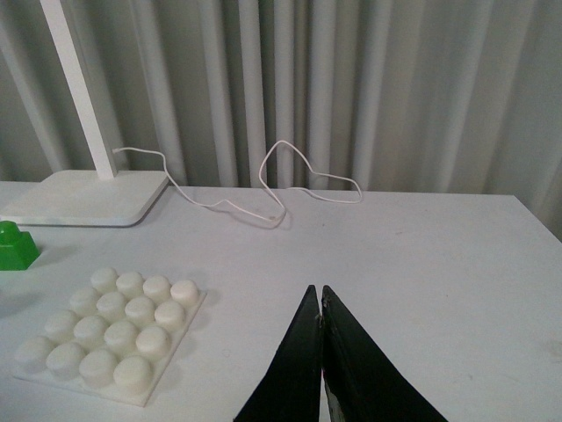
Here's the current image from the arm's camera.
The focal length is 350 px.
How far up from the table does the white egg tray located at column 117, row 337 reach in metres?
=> 0.024
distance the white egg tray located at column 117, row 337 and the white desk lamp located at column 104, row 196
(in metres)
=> 0.308
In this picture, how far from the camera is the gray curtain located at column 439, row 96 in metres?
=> 0.550
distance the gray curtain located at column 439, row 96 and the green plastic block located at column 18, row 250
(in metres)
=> 0.624
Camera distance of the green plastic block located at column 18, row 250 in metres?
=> 0.413
